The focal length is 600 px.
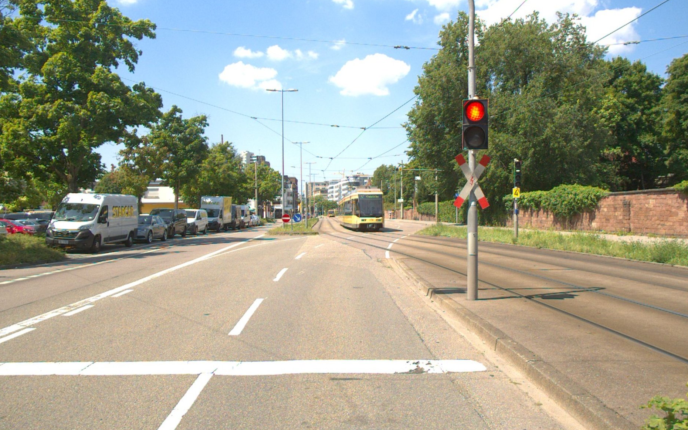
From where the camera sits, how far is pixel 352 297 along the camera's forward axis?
10.5 meters

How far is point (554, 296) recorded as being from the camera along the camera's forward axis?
9682 mm

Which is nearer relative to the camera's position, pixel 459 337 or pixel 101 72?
pixel 459 337

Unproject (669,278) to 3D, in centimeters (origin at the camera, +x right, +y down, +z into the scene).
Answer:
(659, 123, 1207)

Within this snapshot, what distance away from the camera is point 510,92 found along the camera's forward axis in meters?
46.4

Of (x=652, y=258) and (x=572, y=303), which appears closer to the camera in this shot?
(x=572, y=303)

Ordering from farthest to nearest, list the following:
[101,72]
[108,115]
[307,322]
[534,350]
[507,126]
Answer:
[507,126] > [108,115] > [101,72] > [307,322] > [534,350]

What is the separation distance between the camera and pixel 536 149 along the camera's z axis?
1820 inches

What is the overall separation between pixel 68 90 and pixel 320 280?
21.7 metres

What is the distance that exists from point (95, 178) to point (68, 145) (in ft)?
6.72

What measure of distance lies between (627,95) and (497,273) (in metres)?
70.6

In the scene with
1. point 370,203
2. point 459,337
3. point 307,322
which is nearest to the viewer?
point 459,337

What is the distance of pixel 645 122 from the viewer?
73.4 metres

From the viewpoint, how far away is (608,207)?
3081 cm

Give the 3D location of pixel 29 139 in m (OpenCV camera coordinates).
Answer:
(-14.06, -3.20, 26.70)

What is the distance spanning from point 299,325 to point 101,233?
20638mm

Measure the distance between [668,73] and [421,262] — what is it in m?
75.3

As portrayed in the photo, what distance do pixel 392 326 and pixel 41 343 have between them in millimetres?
4281

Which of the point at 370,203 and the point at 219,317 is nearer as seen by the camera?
the point at 219,317

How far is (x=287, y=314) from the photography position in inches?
354

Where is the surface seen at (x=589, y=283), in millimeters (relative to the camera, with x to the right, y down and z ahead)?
(4680, 1243, 11347)

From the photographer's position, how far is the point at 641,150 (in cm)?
7305

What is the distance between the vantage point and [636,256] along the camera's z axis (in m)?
16.1
